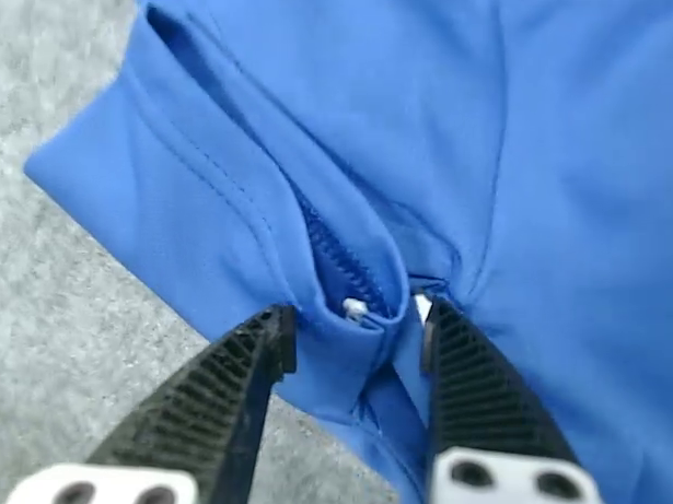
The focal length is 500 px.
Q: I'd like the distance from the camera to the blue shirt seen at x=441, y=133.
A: Around 143 mm.
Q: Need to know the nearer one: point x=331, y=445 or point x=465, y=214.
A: point x=465, y=214
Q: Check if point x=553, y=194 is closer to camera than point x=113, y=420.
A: Yes
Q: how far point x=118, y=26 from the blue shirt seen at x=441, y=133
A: Around 108 mm, point to point.
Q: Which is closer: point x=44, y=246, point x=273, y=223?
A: The closer one is point x=273, y=223.
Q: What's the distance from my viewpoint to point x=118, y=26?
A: Approximately 157 mm.
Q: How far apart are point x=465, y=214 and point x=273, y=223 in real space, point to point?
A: roughly 55 mm
